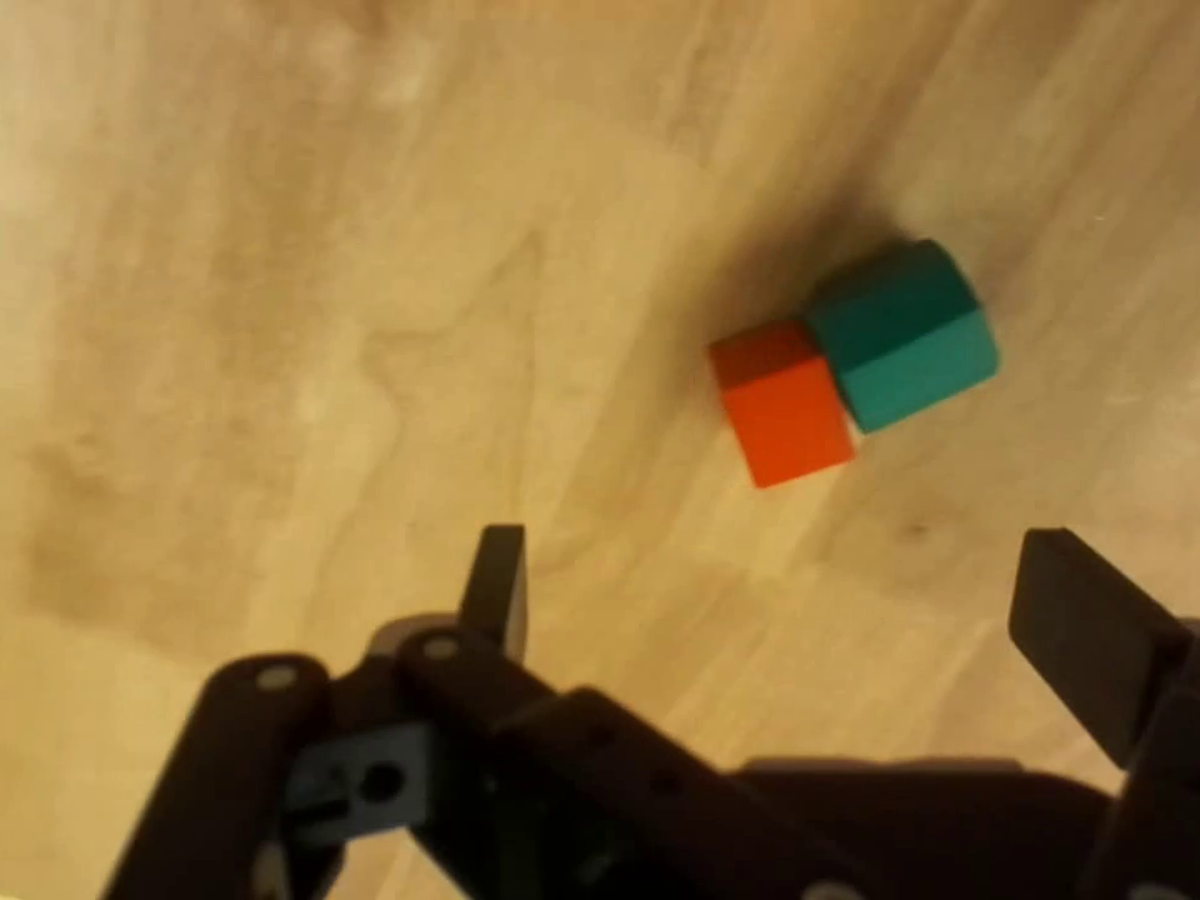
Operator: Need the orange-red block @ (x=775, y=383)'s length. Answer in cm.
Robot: 4.3 centimetres
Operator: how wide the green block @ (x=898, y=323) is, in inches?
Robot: 1.5 inches
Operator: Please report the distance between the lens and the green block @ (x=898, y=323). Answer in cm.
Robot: 22.7 centimetres
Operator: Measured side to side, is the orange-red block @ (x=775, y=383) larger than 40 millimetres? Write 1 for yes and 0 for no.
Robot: 0
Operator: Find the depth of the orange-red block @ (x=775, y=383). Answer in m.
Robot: 0.232 metres
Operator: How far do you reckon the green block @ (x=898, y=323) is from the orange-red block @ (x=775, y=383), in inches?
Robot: 1.3 inches
